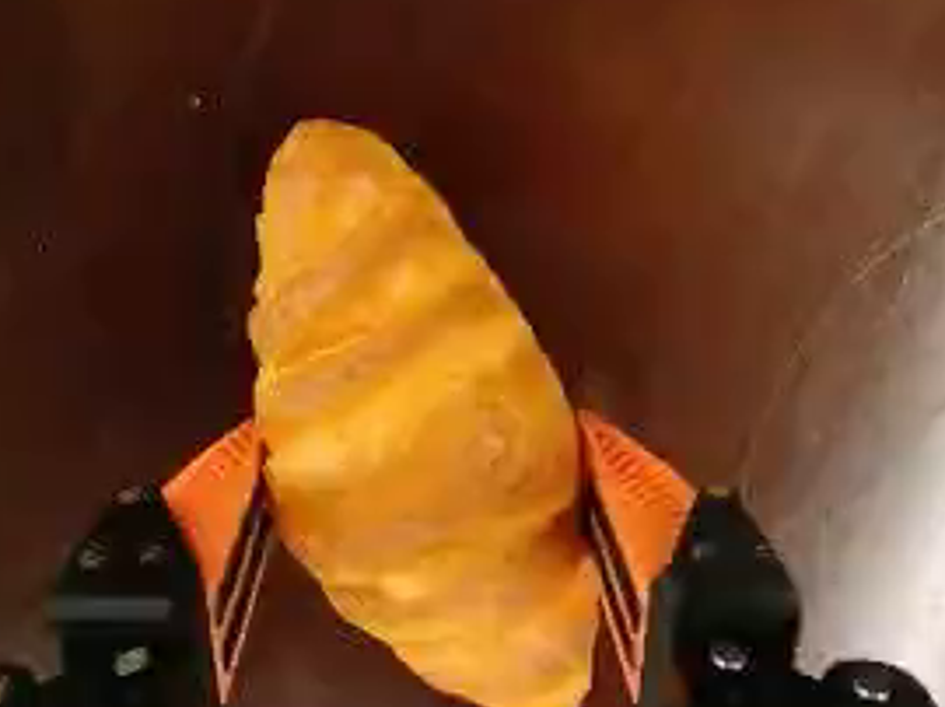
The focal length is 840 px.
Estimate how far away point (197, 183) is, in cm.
19.2
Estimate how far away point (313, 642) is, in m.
0.214
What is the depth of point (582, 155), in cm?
18.8
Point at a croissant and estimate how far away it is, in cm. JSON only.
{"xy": [425, 442], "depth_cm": 15.6}
